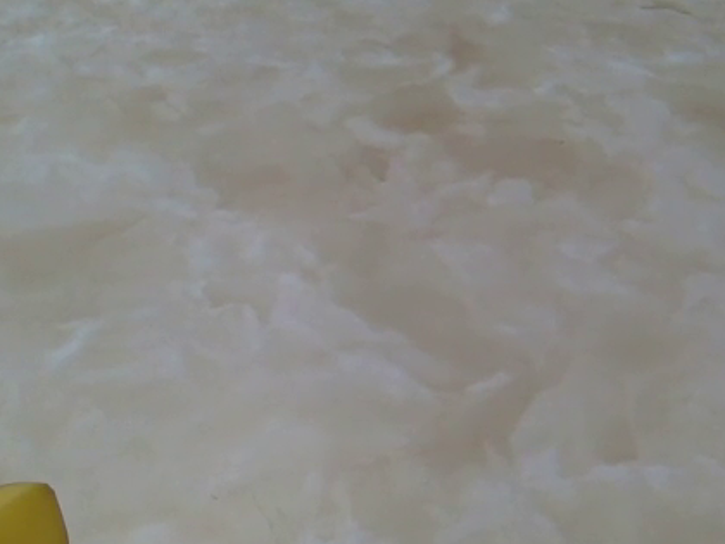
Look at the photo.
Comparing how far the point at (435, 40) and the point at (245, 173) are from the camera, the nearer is the point at (245, 173).
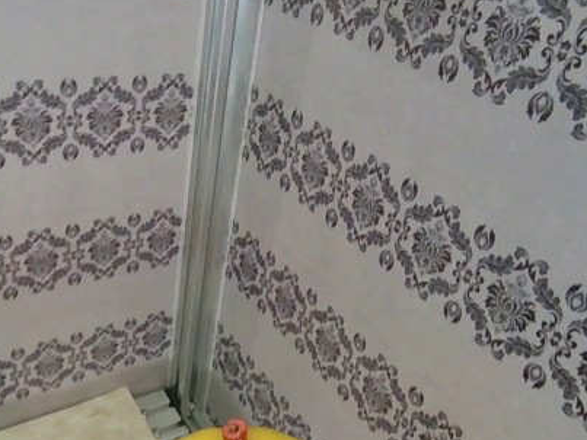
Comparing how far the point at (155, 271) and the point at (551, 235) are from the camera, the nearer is the point at (551, 235).
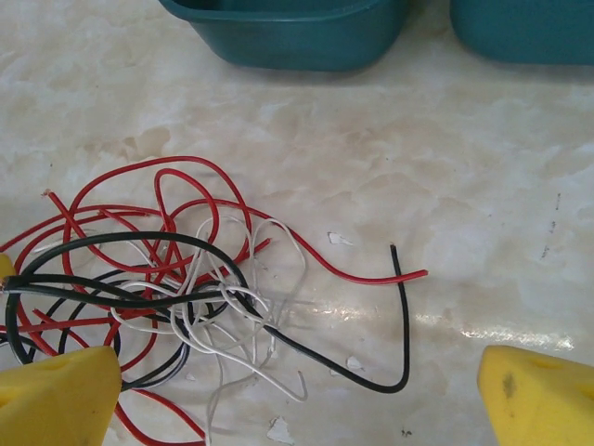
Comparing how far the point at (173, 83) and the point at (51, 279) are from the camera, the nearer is the point at (51, 279).
